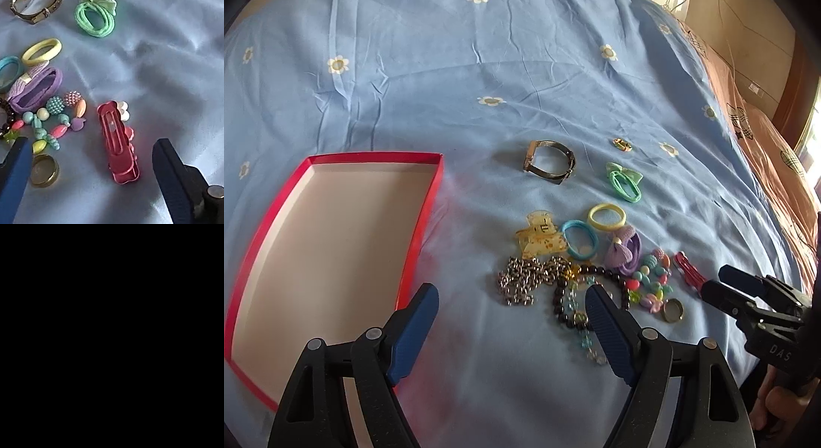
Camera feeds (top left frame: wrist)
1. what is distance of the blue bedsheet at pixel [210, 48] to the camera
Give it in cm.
19.1 centimetres
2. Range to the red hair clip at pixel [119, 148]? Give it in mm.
147 millimetres
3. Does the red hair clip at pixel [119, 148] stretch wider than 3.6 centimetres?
no
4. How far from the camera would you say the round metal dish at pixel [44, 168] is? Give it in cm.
15.5 centimetres
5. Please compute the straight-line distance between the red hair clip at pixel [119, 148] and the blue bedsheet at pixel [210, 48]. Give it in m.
0.113 metres
